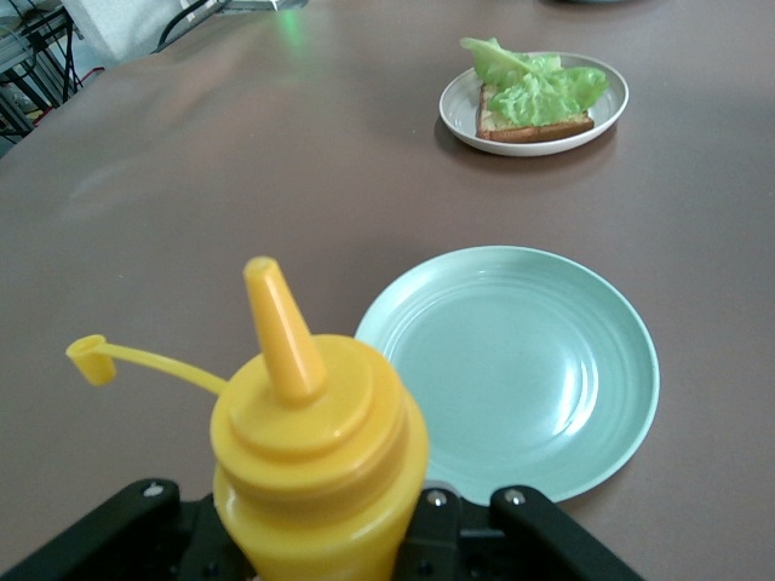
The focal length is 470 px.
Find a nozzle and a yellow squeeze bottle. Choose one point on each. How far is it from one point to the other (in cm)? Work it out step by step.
Nozzle: at (292, 356), depth ≈ 9.4 cm
Yellow squeeze bottle: at (319, 435), depth ≈ 9.1 cm
Difference across the image ≈ 1.6 cm
Depth difference = 9.4 - 9.1 = 0.3 cm
Straight-line distance = √(difference across the image² + depth difference²) = √(1.6² + 0.3²) = 1.6 cm
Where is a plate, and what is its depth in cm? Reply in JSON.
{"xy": [526, 360], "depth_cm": 32.8}
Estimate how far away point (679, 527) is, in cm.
25.3
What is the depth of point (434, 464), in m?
0.29
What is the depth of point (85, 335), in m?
0.43
